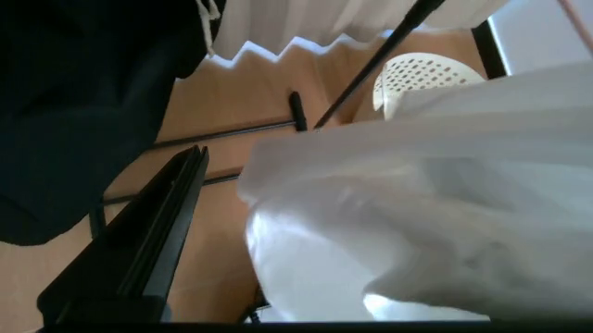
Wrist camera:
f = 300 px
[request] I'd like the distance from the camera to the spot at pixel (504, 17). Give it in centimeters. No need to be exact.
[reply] Somewhere near 132 centimeters.
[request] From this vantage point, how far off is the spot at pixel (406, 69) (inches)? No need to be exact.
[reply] 43 inches, roughly.
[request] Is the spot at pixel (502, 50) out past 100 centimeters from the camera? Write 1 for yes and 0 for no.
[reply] 1
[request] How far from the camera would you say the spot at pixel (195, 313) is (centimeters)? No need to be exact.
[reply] About 101 centimeters from the camera.
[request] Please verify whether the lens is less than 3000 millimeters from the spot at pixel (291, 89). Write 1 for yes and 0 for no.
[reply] 1
